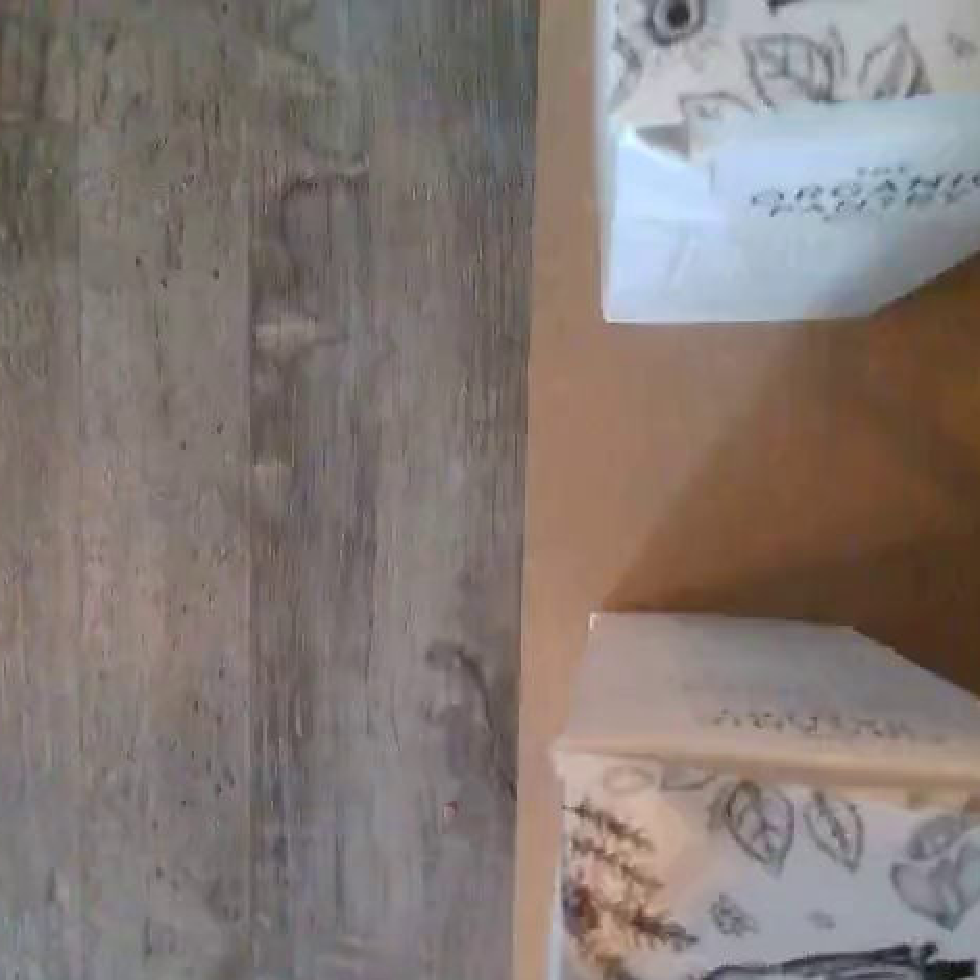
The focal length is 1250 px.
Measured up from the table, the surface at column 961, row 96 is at 188mm.
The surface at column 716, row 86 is 185mm above the table.
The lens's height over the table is 326mm.
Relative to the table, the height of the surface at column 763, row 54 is 185mm.
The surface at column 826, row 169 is 173mm above the table.
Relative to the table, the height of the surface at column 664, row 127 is 183mm.
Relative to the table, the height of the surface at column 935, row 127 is 182mm.
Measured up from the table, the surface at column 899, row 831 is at 190mm.
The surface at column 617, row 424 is 0mm above the table.
